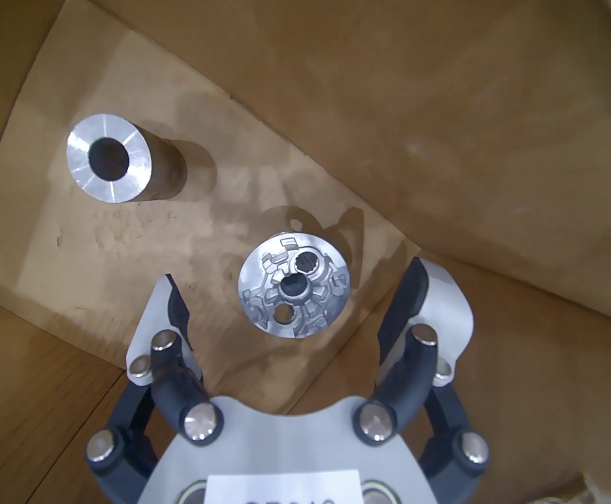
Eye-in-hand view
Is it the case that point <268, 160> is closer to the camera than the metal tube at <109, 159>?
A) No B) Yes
A

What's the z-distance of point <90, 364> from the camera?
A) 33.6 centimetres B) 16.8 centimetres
B

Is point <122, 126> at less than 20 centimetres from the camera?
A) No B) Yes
B

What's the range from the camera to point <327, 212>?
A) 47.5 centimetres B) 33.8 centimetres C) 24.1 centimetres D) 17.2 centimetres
D

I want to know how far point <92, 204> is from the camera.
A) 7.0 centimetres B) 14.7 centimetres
B

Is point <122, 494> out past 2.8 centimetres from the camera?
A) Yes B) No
A

